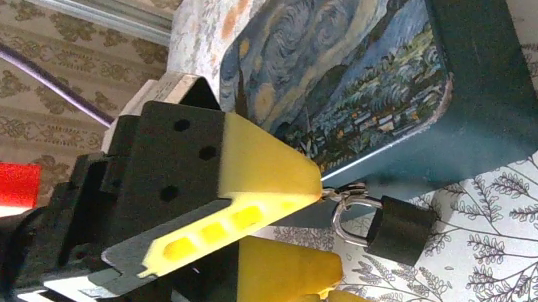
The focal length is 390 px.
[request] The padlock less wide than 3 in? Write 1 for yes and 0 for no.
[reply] 1
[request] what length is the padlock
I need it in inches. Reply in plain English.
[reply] 2 in.
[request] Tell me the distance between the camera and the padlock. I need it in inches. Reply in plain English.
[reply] The padlock sits about 8 in away.
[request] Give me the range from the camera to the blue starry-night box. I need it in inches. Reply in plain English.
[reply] That's 6 in.
